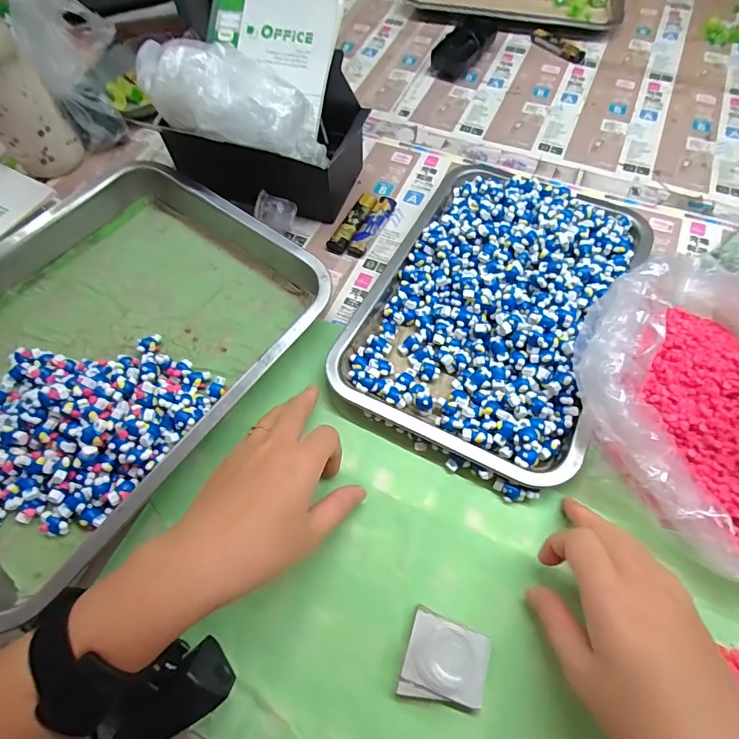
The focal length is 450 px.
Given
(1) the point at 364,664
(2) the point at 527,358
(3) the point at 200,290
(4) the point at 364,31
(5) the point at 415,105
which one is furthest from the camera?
(4) the point at 364,31

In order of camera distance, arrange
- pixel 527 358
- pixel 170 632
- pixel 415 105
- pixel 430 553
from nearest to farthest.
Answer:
pixel 170 632
pixel 430 553
pixel 527 358
pixel 415 105

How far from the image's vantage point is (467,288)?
0.394 meters

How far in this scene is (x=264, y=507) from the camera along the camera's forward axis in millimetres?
254

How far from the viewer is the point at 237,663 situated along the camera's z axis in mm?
280

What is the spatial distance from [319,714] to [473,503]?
6.53 inches

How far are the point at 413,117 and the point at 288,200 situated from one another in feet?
0.715

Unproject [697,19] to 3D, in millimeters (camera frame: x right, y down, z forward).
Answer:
(472, -504, 646)

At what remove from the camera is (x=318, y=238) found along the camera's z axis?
469 millimetres

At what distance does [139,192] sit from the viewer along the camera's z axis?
46.1 cm

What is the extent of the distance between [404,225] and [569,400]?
0.818 ft

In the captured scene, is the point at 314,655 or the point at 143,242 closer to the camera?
the point at 314,655

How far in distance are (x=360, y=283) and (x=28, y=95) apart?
365 mm

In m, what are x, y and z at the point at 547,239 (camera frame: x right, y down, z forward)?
(0.158, -0.116, 0.399)

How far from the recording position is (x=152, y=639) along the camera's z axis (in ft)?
0.751

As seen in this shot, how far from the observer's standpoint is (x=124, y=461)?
1.088ft

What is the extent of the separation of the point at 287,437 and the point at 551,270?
262mm

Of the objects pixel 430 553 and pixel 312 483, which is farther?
pixel 430 553

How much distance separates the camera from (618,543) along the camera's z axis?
26.8cm

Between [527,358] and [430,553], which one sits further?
[527,358]

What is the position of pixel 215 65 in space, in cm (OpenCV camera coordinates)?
(-13.4, -26.5, 39.2)

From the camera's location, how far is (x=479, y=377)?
35.8 cm

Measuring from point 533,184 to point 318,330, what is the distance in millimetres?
261
